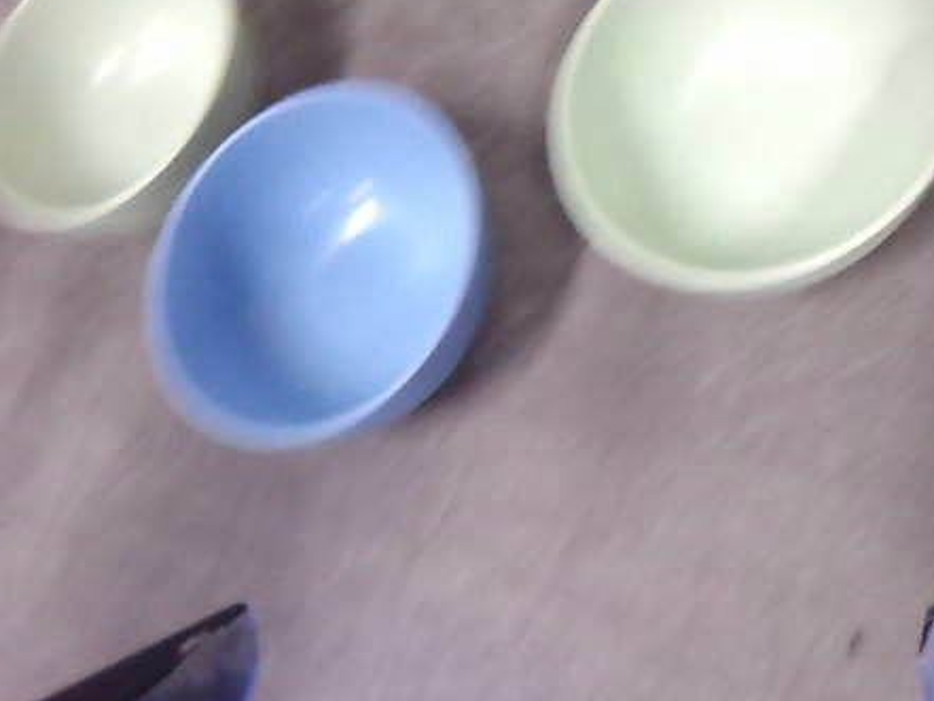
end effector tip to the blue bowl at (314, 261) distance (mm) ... 320
